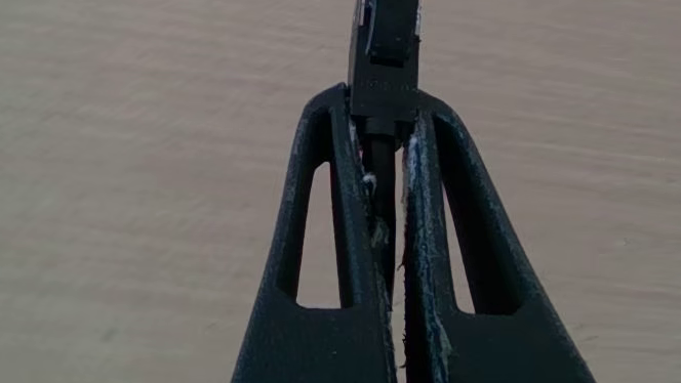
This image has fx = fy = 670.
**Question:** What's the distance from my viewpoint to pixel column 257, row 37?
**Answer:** Somewhere near 10.4 inches.

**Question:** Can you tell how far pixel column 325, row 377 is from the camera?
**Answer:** It's 3.1 inches away.

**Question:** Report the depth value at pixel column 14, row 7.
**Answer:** 9.8 inches, roughly.

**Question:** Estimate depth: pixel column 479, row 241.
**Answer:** 3.9 inches, roughly.

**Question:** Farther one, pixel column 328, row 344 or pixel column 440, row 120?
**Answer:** I'd go with pixel column 440, row 120.

